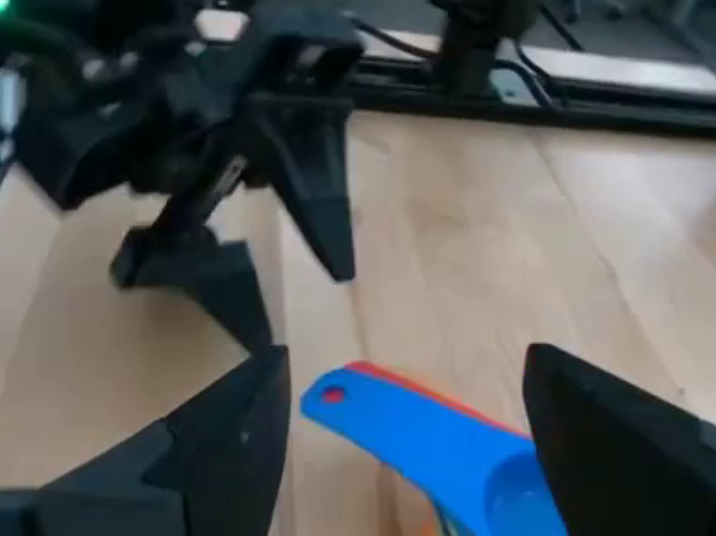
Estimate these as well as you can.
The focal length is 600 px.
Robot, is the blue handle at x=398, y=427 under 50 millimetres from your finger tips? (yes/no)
no
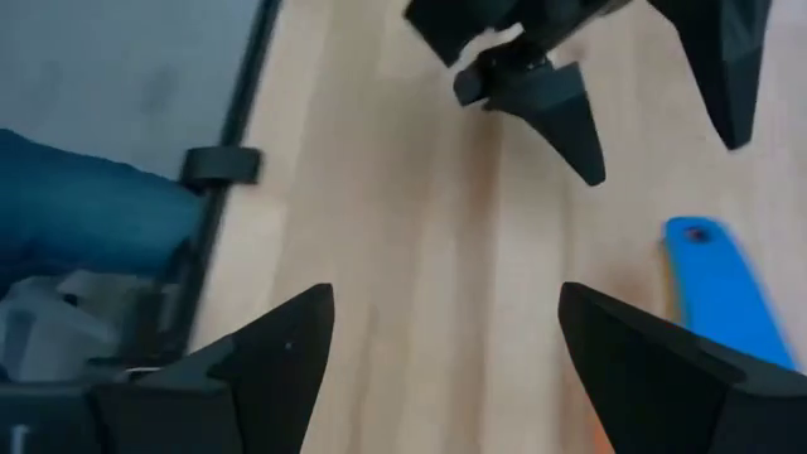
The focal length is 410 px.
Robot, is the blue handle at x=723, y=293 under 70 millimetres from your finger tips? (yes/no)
no
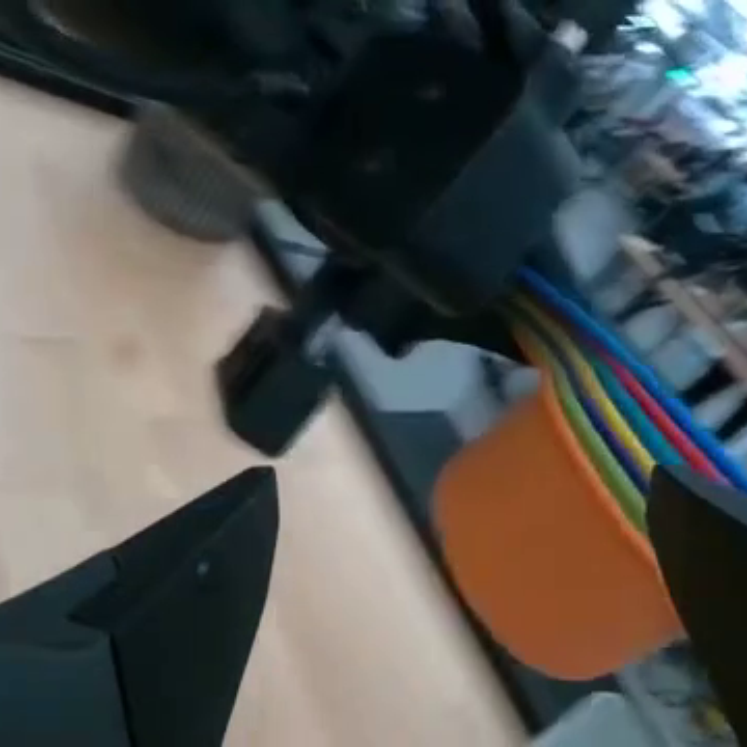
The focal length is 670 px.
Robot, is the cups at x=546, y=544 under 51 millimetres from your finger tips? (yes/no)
no
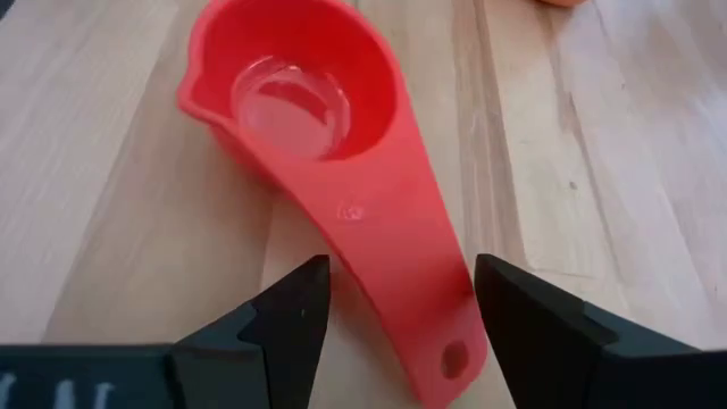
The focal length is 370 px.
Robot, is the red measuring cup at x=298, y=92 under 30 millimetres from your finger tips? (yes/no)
no
